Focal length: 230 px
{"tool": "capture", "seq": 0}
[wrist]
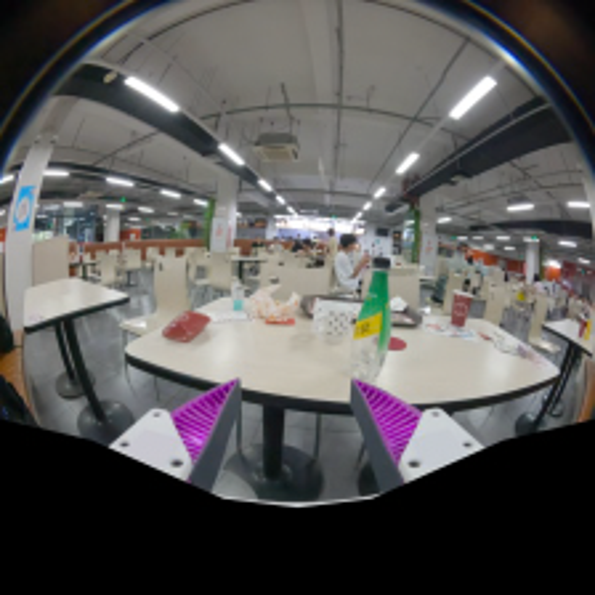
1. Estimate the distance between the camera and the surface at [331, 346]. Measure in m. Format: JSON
{"value_m": 0.50}
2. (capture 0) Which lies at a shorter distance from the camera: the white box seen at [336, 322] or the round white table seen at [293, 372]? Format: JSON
{"value": "round white table"}
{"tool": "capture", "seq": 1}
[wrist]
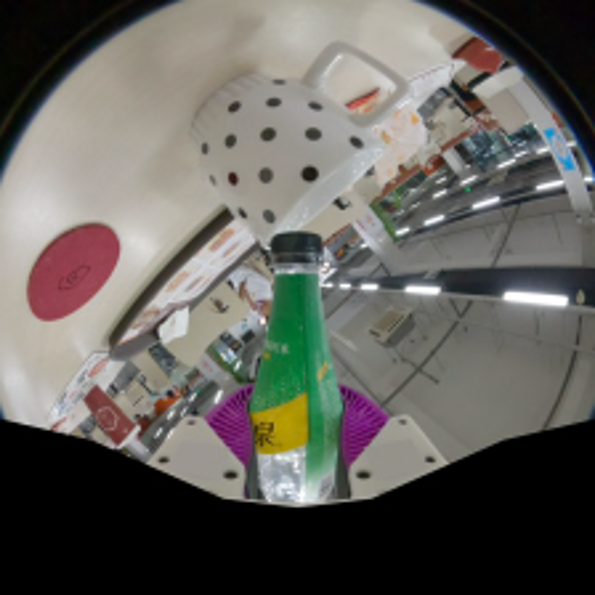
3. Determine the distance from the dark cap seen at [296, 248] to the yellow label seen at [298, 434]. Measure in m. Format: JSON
{"value_m": 0.09}
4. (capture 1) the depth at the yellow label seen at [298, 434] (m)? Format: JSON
{"value_m": 0.09}
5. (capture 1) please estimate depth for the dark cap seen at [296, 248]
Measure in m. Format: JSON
{"value_m": 0.11}
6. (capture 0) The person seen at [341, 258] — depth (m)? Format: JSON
{"value_m": 2.72}
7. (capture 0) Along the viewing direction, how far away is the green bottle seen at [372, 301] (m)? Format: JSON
{"value_m": 0.34}
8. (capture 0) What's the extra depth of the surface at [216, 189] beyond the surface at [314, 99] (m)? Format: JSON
{"value_m": 4.37}
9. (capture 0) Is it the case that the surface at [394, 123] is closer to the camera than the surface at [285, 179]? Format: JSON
{"value": true}
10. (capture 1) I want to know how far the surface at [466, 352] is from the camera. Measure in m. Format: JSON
{"value_m": 3.09}
